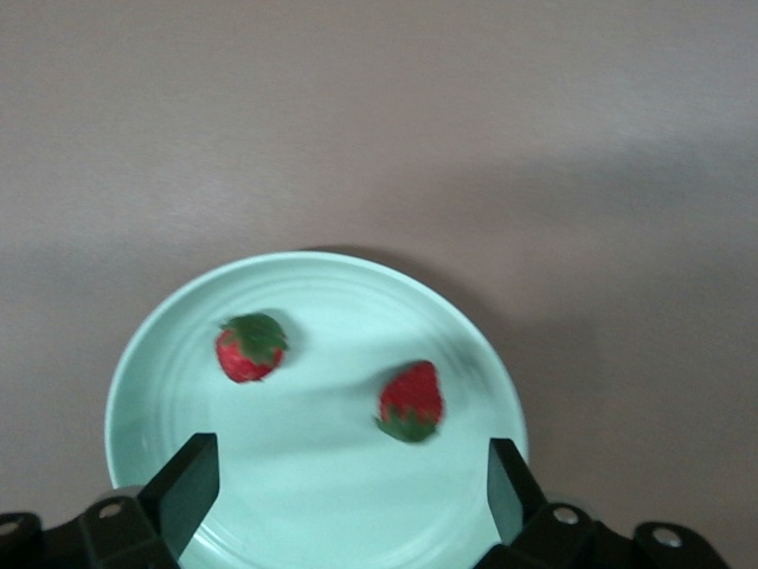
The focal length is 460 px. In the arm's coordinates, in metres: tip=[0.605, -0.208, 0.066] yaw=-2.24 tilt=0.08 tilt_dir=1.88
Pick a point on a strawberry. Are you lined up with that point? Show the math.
Strawberry: pixel (411, 406)
Going straight down, the gripper lands at: (368, 392)
Gap right in the picture ≈ 0.021 m
Gap up in the picture ≈ 0.005 m, after correcting for the viewing angle (in raw pixels, the point is below the landing spot)
Picture right, in the arm's axes = (cos(yaw), sin(yaw)) = (cos(-2.24), sin(-2.24)) = (-0.620, -0.784)
Picture up, in the arm's axes = (-sin(yaw), cos(yaw)) = (0.784, -0.620)
Move = gap right * picture right + gap up * picture up = 0.021 * (-0.620, -0.784) + 0.005 * (0.784, -0.620) = (-0.009, -0.020) m
Goal = tip + move = (0.605, -0.208) + (-0.009, -0.020) = (0.596, -0.228) m
Length of the move = sqrt((-0.009)^2 + (-0.020)^2) = 0.022 m
Lined up (within 0.02 m)? 0.022 >= 0.02, so no
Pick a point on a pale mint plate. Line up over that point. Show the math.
Pale mint plate: pixel (322, 492)
Going straight down, the gripper lands at: (368, 392)
Gap right in the picture ≈ -0.026 m
Gap up in the picture ≈ -0.056 m
Picture right, in the arm's axes = (cos(yaw), sin(yaw)) = (cos(-2.24), sin(-2.24)) = (-0.620, -0.784)
Picture up, in the arm's axes = (-sin(yaw), cos(yaw)) = (0.784, -0.620)
Move = gap right * picture right + gap up * picture up = -0.026 * (-0.620, -0.784) + (-0.056) * (0.784, -0.620) = (-0.028, 0.055) m
Goal = tip + move = (0.605, -0.208) + (-0.028, 0.055) = (0.577, -0.153) m
Length of the move = sqrt((-0.028)^2 + 0.055^2) = 0.062 m
Already lined up (within 0.02 m)? 0.062 >= 0.02, so no
